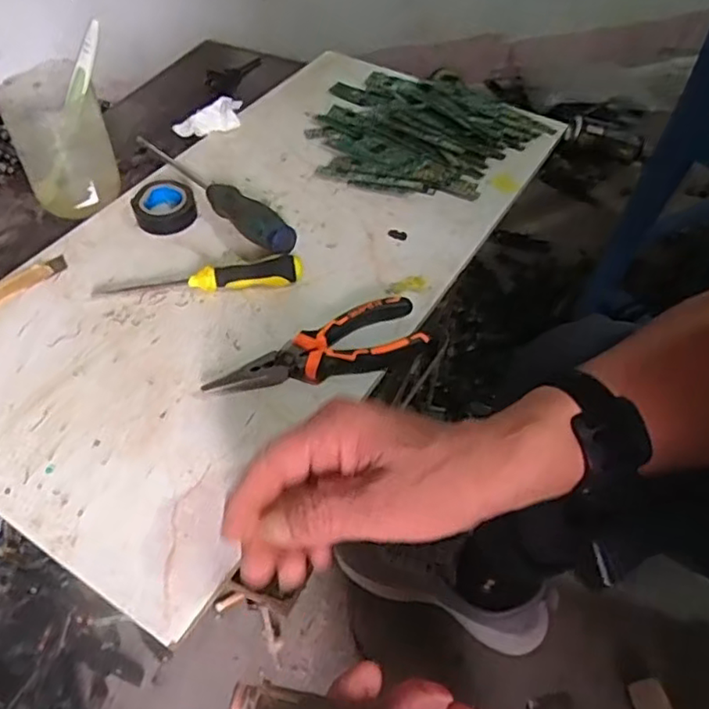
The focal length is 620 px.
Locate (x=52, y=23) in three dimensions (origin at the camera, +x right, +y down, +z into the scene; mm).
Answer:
(-554, -607, 1121)

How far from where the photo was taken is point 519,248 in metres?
1.089

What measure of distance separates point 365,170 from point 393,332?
18.6cm

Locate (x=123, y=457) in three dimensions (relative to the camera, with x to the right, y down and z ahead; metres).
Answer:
(-0.145, 0.064, 0.387)

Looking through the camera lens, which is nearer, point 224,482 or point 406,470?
point 406,470

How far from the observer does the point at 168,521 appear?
0.361 metres

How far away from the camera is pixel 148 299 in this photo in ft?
1.544

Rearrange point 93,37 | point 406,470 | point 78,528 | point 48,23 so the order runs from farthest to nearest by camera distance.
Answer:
point 48,23, point 93,37, point 78,528, point 406,470

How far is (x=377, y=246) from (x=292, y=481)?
10.68 inches

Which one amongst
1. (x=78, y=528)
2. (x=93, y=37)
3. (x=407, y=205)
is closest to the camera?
(x=78, y=528)

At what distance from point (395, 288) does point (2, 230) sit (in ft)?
1.132

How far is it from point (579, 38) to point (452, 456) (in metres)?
1.187

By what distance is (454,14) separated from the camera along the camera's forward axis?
1161 mm

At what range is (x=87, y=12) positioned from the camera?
1122mm

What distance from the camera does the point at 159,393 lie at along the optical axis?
0.418 metres

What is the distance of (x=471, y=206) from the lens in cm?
54.2

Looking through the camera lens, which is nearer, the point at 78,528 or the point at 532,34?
the point at 78,528

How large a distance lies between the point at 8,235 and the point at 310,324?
0.275 metres

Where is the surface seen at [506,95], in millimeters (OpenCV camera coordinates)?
(294, -501, 1214)

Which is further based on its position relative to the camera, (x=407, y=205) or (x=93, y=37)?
(x=407, y=205)

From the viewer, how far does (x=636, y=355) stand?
1.130 feet

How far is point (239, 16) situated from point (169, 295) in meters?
0.973

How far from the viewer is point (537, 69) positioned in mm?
1249
